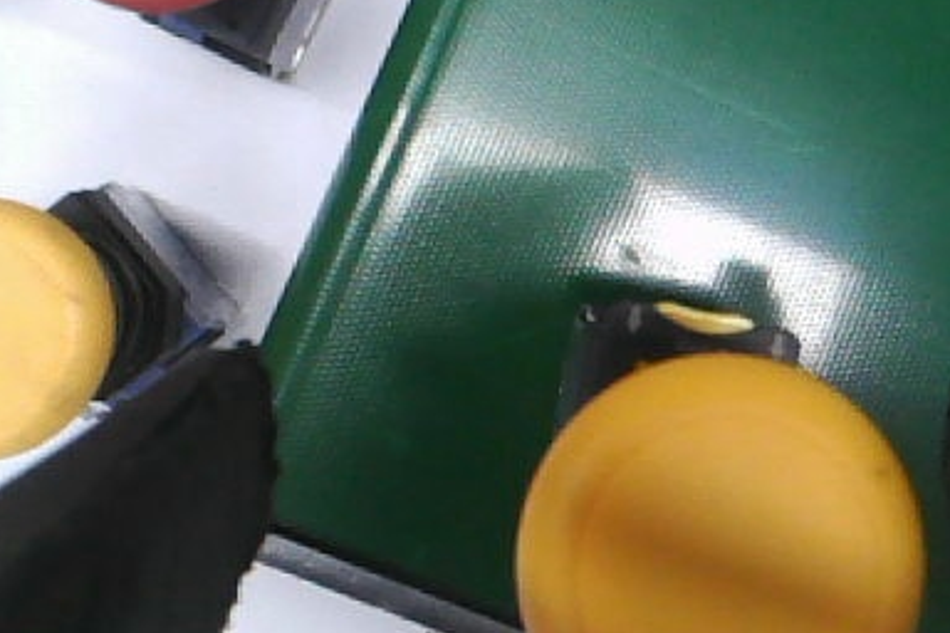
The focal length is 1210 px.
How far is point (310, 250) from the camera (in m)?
0.188
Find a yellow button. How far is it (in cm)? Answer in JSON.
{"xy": [721, 560], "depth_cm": 12.6}
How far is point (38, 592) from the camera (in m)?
0.075
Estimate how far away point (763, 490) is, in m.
0.127
